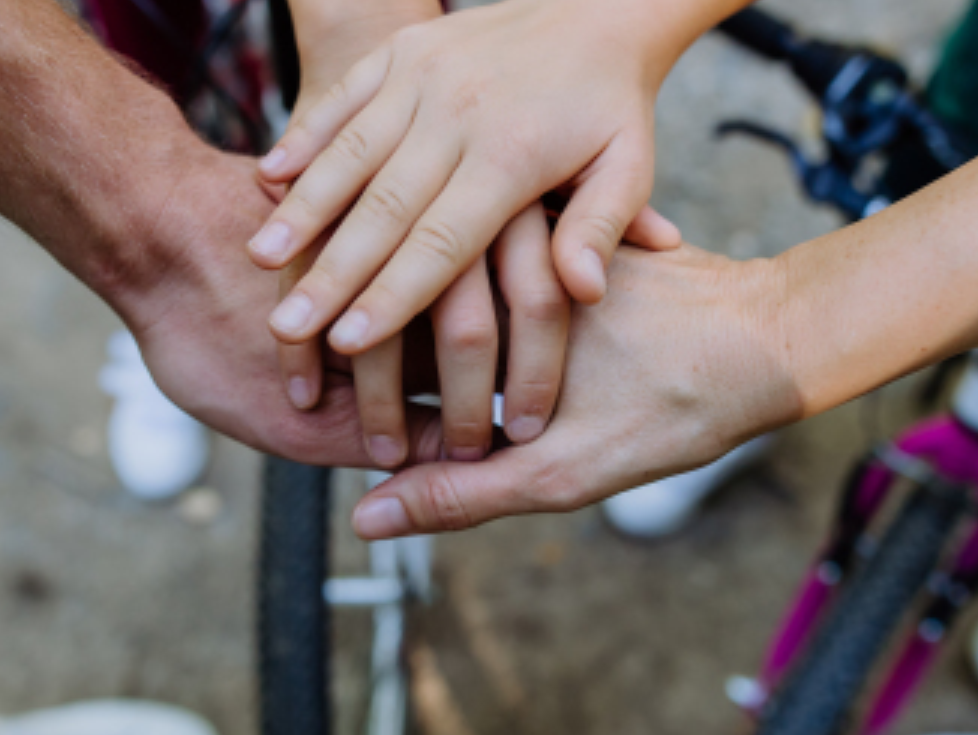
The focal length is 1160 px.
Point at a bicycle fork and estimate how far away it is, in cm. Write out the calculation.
Position in the image: (853, 541)
Edges: (757, 712), (976, 367)
Apparent size = √((976 - 757)² + (712 - 367)²) = 409 px
True size ≈ 32.6 cm
Distance = focal length × true size / apparent size = 1160 × 32.6 / 409 = 92.5 cm
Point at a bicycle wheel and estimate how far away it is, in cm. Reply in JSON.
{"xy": [799, 721], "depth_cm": 85.0}
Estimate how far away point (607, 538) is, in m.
1.267
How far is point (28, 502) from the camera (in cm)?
126.0
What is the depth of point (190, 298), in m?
0.592
